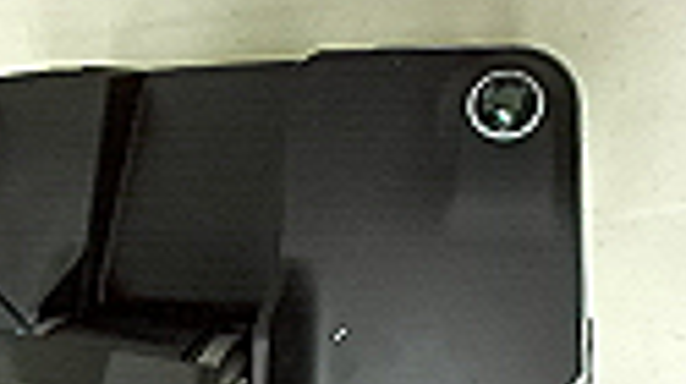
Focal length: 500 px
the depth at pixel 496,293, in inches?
14.6 inches
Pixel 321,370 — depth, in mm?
373 millimeters
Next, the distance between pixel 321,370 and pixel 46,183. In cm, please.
32.1 centimeters
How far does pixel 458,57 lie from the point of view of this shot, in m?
0.396 meters
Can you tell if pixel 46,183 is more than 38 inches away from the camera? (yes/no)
no
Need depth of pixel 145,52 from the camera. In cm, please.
77.2 centimeters
